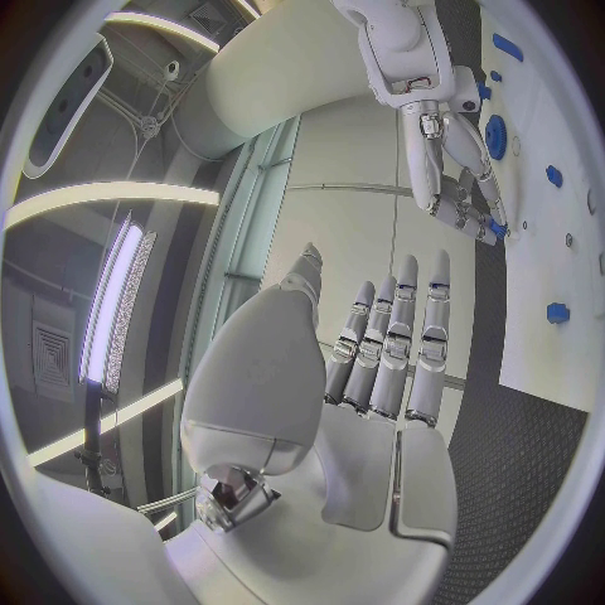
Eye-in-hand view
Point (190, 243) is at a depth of 71.5 inches.
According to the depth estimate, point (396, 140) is 34.0 inches from the camera.
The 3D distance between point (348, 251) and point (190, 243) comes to 75.8 inches.
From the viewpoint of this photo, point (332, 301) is 39.3 inches away.
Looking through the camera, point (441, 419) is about 25.3 inches away.
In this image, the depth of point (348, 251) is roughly 38.6 inches.
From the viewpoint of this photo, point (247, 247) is 75.0 inches away.
